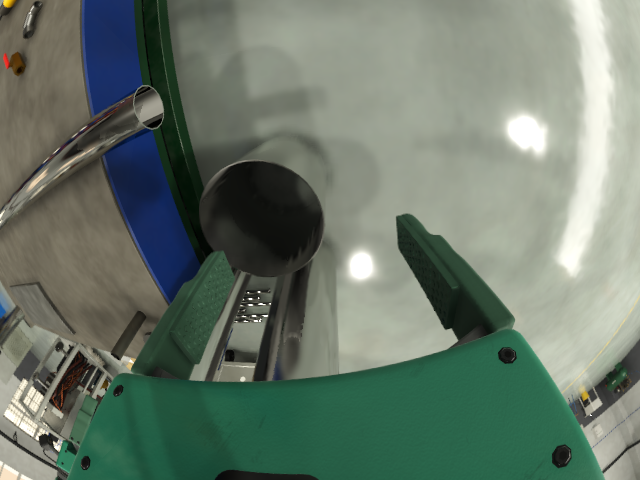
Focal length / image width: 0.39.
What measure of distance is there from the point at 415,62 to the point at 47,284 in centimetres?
157.4

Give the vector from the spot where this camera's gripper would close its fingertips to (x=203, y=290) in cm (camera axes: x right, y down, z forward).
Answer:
(-5.2, 1.9, -3.3)

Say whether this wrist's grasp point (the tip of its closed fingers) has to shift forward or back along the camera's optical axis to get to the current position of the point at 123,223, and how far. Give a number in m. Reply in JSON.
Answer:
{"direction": "forward", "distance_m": 0.251}

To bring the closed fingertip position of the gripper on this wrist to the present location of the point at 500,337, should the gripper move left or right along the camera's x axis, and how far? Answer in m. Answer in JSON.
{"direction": "right", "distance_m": 0.044}

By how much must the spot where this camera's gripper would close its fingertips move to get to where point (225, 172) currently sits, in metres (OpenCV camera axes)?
(-0.215, -0.164, 0.391)

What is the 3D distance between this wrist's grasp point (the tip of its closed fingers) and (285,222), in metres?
0.666

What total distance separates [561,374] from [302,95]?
14.545 feet

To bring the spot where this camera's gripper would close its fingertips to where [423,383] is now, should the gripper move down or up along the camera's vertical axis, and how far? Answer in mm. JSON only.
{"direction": "down", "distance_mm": 20}

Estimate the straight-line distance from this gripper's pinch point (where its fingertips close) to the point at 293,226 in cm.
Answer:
62.5

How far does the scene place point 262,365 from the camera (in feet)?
1.609

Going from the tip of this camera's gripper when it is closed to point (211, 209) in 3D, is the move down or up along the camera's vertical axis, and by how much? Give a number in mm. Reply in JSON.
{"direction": "up", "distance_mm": 78}

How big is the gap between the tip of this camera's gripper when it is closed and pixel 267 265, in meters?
0.471

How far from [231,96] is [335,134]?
1.197 feet

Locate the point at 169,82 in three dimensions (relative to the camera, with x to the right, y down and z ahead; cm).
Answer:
(-45.4, -47.5, 54.5)

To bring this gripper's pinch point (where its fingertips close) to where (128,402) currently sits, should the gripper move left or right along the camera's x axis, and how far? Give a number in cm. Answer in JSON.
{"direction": "left", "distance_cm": 4.2}

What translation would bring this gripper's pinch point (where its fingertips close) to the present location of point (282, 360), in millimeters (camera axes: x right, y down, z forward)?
(-74, 250, 334)

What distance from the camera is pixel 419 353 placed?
4.331ft

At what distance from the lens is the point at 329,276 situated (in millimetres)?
784

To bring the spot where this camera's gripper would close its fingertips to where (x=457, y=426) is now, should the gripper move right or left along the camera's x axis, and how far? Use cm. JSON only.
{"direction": "right", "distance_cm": 2.8}

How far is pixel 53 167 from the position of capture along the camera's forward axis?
0.846 feet
